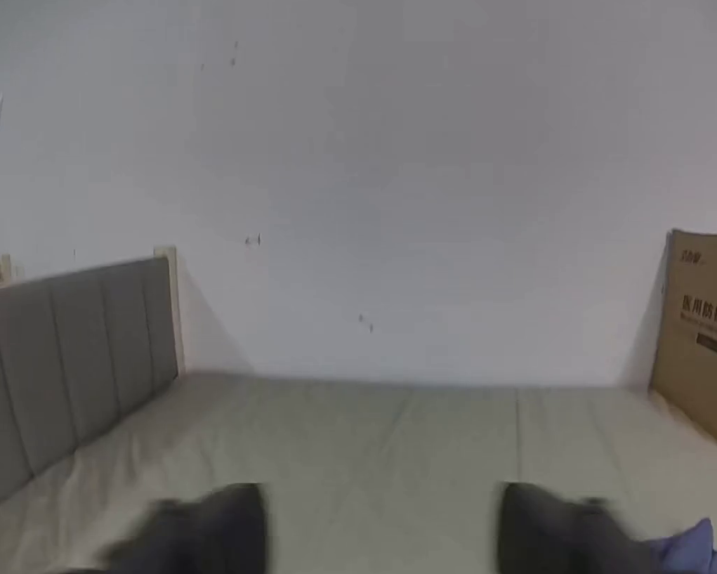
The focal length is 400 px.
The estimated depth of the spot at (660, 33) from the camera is 73 cm.
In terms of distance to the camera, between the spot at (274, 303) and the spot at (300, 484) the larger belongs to the spot at (274, 303).
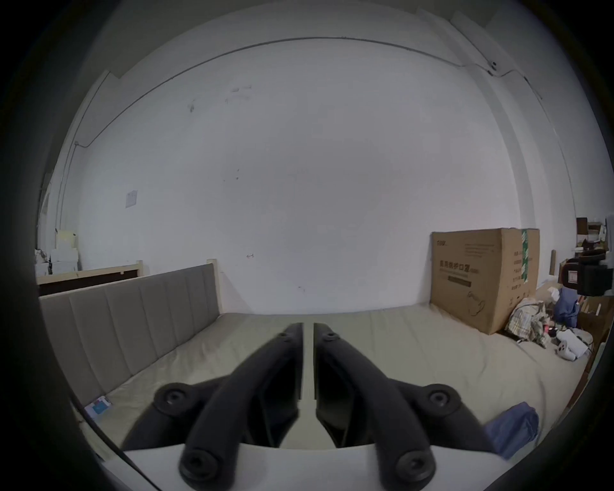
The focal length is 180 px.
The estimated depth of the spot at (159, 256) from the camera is 92 cm.
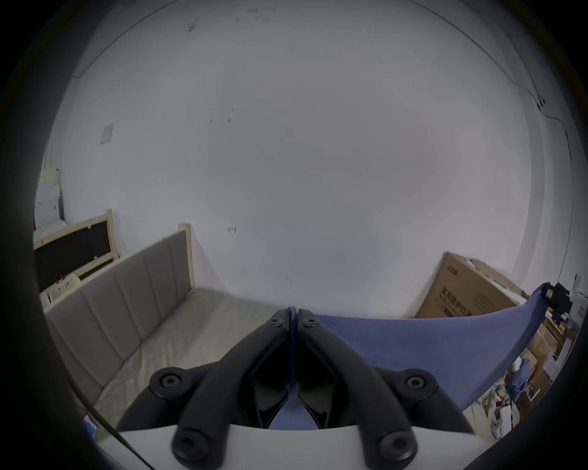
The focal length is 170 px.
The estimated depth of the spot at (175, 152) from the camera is 58 cm.
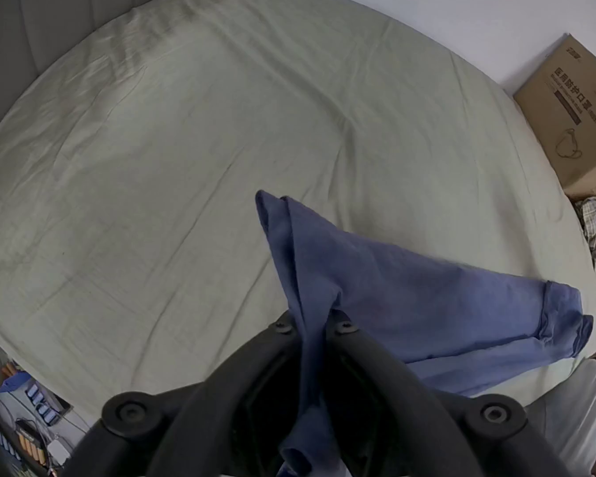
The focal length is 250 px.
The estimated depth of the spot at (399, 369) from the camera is 7 cm.
